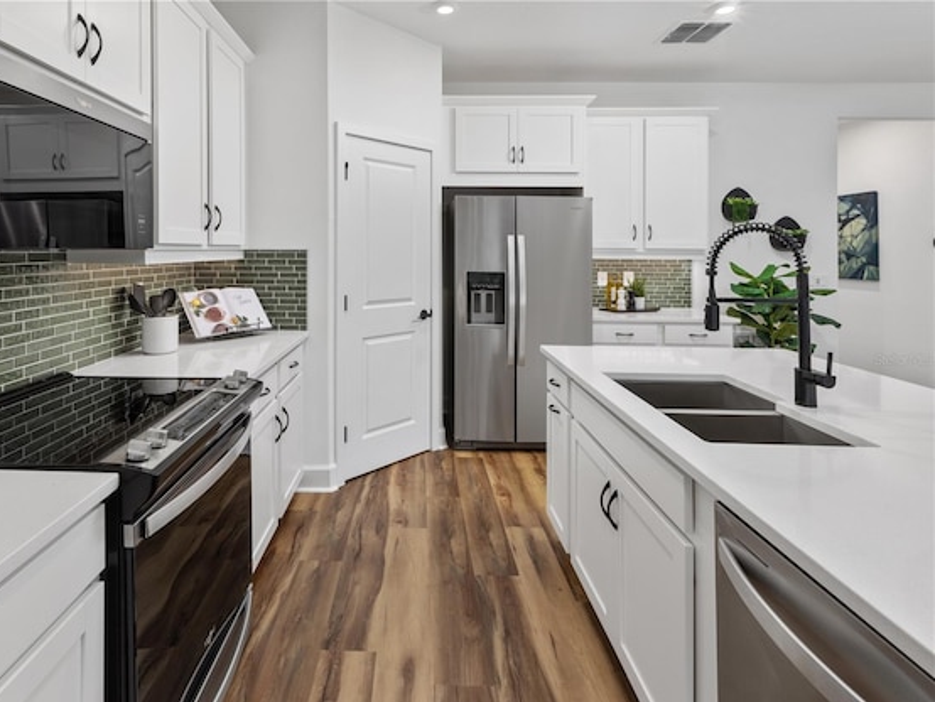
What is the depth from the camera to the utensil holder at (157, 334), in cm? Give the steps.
Edges: (159, 316), (159, 354)
Real size across the line of sight ≈ 15.8 cm
Size in the image = 354 - 316 = 38 px
Focal length ≈ 660 px
Distance from the camera = focal length × real size / size in the image = 660 × 15.8 / 38 = 274.4 cm
